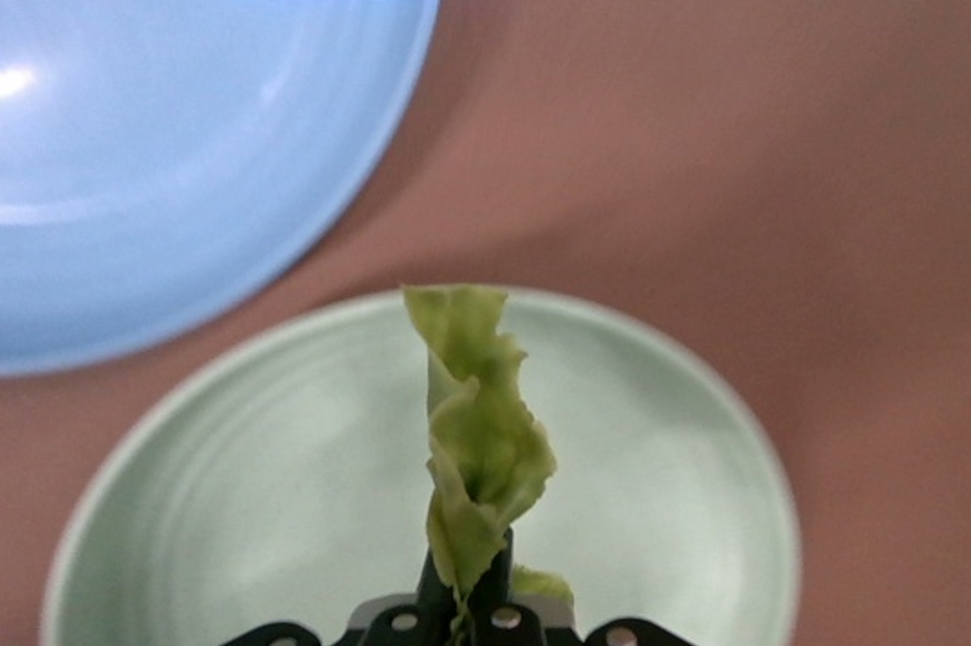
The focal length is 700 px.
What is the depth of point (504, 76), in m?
0.175
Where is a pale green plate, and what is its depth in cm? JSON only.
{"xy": [695, 464], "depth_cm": 20.4}
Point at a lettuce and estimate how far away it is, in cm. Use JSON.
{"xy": [475, 442], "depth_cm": 14.1}
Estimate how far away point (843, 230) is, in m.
0.204
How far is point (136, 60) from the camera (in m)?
0.152
